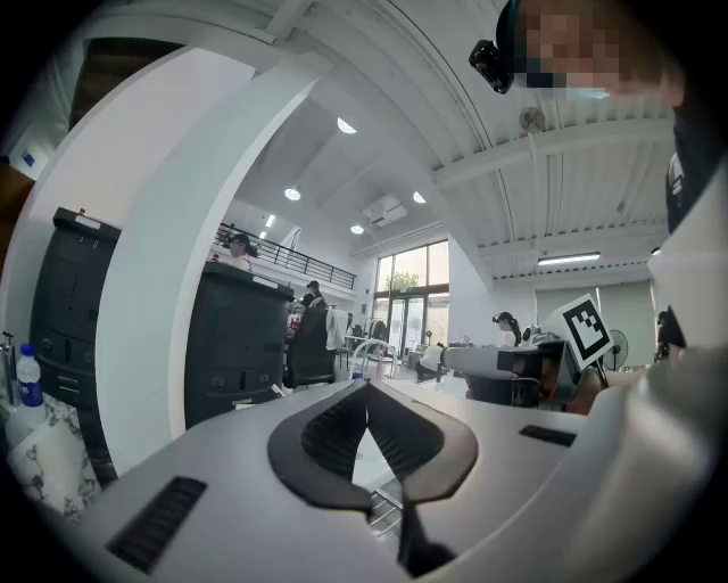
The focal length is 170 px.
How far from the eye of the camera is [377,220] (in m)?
5.793

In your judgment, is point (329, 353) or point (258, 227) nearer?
point (329, 353)

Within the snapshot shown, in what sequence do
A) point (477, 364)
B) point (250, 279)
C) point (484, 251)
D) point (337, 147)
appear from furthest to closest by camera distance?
1. point (337, 147)
2. point (484, 251)
3. point (250, 279)
4. point (477, 364)

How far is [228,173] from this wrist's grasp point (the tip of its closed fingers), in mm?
607

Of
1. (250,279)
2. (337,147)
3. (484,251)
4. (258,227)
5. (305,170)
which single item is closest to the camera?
(250,279)

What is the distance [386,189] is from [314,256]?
3575 mm

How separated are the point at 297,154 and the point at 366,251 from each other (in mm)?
4315

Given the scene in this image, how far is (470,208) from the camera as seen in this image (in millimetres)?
2053

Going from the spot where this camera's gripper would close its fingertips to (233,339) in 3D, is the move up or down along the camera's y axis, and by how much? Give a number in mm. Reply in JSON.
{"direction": "down", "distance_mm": 145}

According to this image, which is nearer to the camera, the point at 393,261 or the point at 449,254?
the point at 449,254

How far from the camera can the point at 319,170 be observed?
4.491 metres

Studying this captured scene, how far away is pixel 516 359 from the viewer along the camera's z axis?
122 mm

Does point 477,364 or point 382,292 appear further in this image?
point 382,292

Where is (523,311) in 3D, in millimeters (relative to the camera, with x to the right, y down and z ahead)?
(4129, 487, 3487)

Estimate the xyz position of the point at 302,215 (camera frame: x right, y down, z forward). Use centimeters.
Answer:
(-236.0, -292.0, 598.2)

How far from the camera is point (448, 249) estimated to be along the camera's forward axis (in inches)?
206.48

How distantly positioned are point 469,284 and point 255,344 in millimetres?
5306

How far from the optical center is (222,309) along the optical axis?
0.575 m

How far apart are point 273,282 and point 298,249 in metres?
6.022

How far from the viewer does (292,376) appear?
1.068m

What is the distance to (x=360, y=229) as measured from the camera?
21.763 ft

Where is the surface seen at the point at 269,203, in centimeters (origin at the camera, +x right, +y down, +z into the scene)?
(-336.9, -316.9, 522.1)

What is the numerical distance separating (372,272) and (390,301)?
4.670 feet

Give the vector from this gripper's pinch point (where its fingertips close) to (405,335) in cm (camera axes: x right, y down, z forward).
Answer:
(142.2, 143.1, 565.4)

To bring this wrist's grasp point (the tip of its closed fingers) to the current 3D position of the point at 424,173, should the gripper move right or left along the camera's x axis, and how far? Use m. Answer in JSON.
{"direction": "right", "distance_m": 0.585}

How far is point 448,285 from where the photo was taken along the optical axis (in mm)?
5093

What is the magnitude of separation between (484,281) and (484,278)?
0.277 meters
